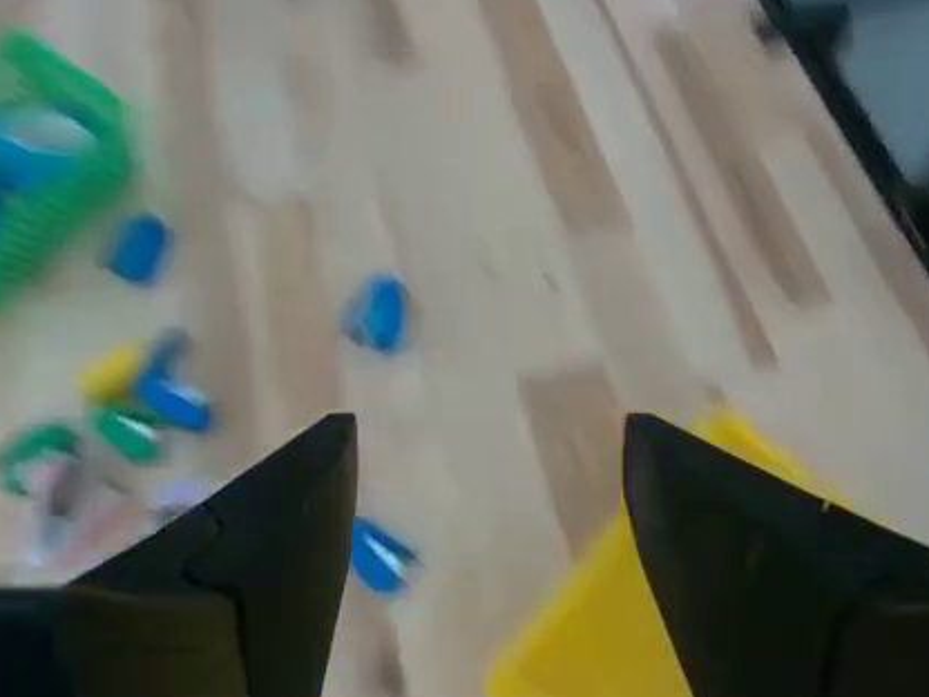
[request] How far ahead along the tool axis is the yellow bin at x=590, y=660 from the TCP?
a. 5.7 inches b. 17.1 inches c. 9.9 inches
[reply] a
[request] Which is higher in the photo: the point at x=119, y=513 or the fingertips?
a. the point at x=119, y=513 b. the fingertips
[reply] b
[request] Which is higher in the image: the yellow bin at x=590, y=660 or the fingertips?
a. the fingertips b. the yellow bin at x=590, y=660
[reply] a
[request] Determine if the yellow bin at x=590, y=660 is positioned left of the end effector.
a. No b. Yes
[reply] a
